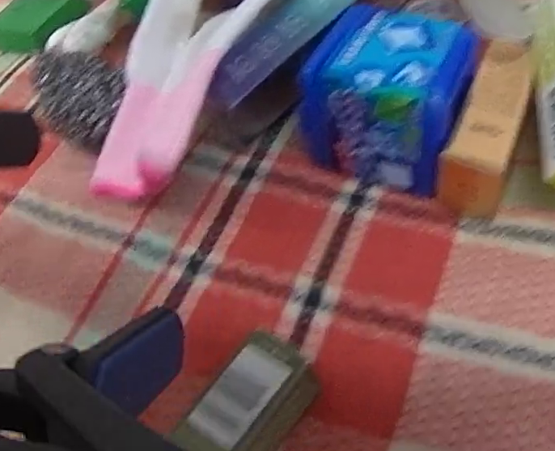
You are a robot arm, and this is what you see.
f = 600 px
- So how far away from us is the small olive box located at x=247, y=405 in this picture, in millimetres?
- About 171 millimetres from the camera.
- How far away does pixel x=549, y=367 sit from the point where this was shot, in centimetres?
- Looks like 18.2 centimetres.
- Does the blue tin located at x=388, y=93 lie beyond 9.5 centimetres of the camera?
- Yes.
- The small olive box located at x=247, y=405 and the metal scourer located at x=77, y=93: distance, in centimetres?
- It's about 18.0 centimetres.
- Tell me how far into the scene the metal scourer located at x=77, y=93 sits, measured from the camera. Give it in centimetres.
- I'd say 27.8 centimetres.
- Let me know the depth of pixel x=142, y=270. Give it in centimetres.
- The depth is 24.0 centimetres.
